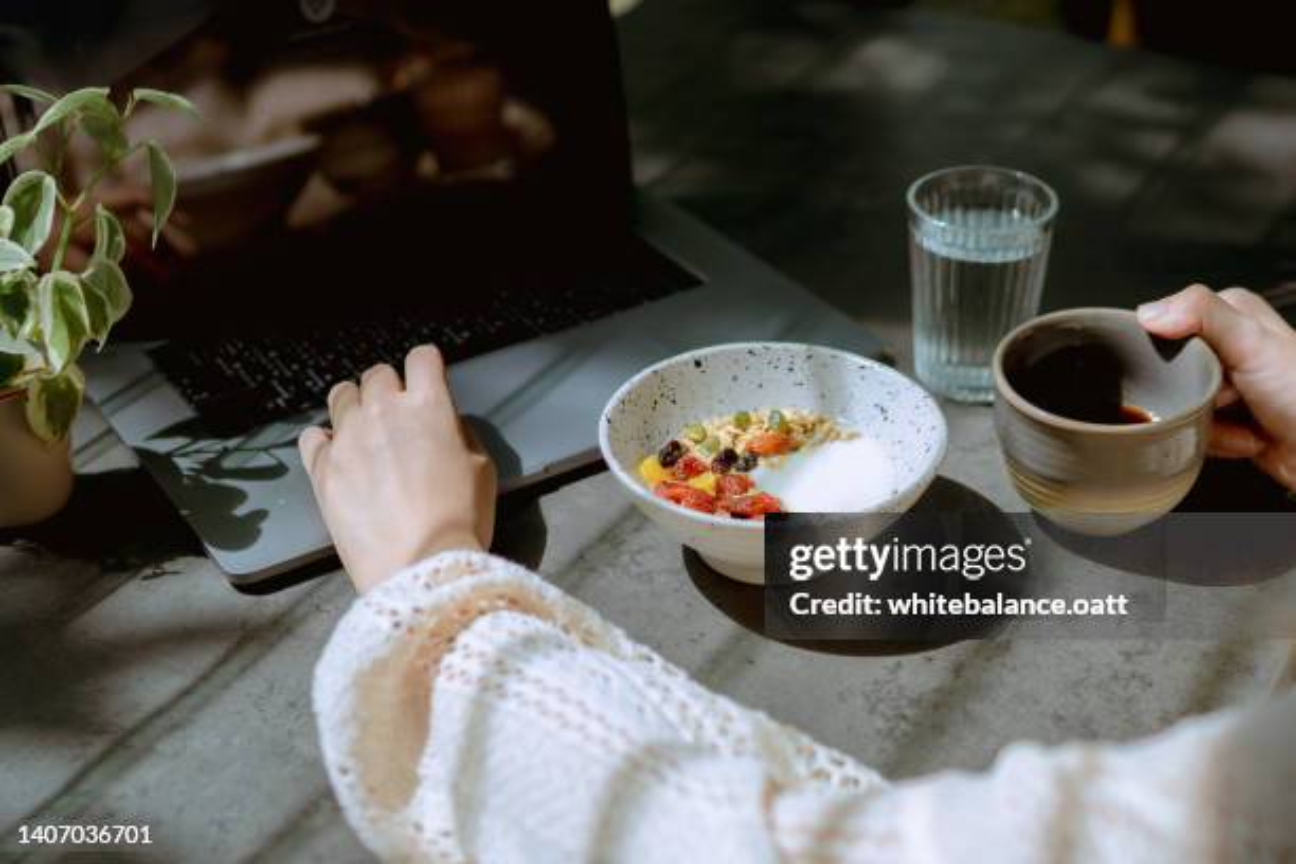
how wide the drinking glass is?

approximately 0.062 meters

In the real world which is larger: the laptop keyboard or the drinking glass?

the laptop keyboard

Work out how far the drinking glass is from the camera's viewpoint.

approximately 1.013 meters

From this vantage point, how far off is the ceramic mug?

approximately 0.929 meters

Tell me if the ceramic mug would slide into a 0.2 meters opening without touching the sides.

yes

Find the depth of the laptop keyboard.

approximately 1.059 meters

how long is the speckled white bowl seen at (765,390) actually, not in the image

approximately 0.146 meters

